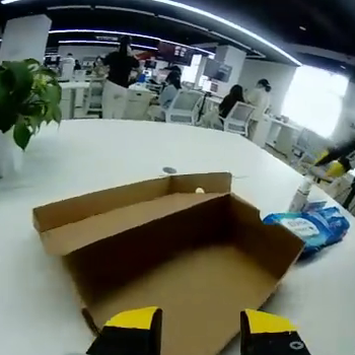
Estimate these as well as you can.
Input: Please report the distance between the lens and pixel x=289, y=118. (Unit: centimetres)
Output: 432.6 centimetres
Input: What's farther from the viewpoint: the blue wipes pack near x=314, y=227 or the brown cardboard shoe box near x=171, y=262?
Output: The blue wipes pack
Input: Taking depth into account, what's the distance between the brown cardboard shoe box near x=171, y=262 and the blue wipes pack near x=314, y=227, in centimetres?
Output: 33.6 centimetres
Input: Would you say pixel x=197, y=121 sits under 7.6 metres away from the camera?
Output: Yes
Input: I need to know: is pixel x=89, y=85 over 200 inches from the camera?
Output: No
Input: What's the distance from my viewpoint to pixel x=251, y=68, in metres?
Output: 5.146 metres
